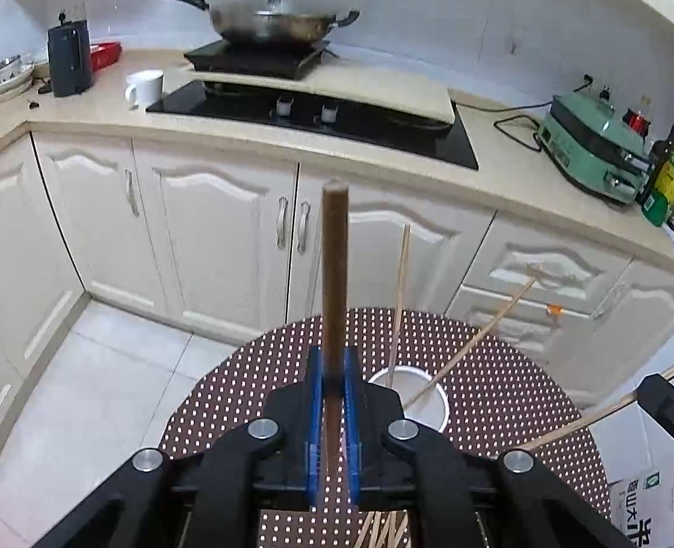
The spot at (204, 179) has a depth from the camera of 74.6 centimeters.
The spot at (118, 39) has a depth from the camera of 102.2 centimeters.
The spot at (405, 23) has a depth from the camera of 91.1 centimeters.
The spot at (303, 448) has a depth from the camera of 7.3 centimeters.
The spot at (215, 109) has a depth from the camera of 73.6 centimeters.
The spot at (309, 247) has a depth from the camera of 83.1 centimeters.
